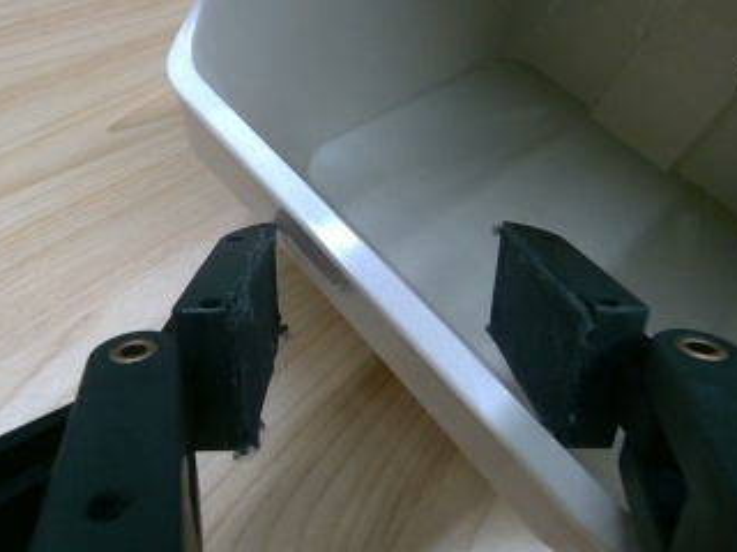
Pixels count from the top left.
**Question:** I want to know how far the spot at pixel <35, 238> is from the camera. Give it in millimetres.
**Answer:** roughly 150 millimetres

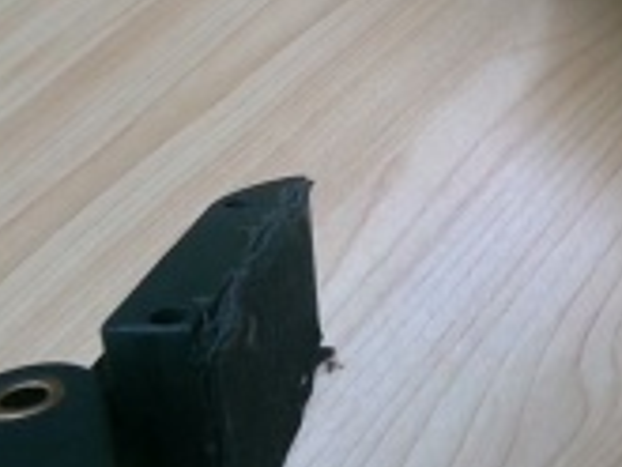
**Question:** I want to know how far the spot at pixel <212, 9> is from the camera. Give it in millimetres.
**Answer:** roughly 263 millimetres

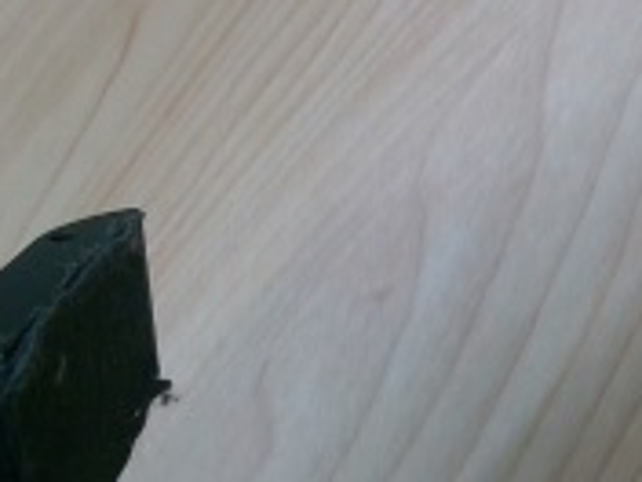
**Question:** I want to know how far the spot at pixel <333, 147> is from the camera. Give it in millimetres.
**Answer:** roughly 178 millimetres

